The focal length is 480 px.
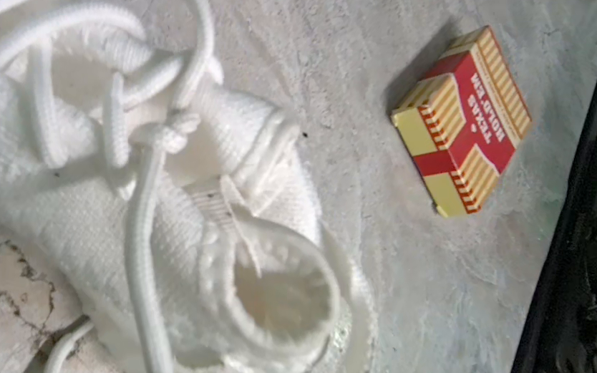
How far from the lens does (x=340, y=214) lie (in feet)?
0.833

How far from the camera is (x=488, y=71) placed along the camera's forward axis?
1.069ft

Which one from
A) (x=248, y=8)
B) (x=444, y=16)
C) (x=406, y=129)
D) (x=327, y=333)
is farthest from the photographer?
(x=444, y=16)

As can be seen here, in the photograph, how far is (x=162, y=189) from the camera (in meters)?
0.103

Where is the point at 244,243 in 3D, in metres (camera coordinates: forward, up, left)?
(0.116, -0.013, 0.014)

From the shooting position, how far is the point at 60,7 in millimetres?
99

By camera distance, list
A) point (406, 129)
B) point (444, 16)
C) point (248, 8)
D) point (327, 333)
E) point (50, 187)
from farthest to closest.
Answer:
point (444, 16)
point (406, 129)
point (248, 8)
point (327, 333)
point (50, 187)

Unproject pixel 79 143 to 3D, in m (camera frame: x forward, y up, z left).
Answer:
(0.098, 0.009, 0.048)

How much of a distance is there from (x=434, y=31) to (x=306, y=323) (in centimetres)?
25.5

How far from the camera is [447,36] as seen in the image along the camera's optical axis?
13.38 inches

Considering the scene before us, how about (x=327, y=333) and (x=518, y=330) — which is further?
(x=518, y=330)

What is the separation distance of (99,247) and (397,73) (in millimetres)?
229

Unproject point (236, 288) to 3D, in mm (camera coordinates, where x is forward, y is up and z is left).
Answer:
(114, -22, 15)

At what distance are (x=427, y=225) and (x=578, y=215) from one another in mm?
180

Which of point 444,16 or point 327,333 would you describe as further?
point 444,16

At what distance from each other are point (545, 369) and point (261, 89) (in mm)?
265

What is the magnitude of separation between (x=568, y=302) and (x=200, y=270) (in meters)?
0.341

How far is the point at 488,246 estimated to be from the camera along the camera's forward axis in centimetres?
34.7

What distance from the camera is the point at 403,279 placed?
0.284m

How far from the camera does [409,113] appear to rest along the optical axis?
28.2 centimetres

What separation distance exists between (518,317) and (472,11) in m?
0.189

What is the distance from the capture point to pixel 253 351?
0.114 meters

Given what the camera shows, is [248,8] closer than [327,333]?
No
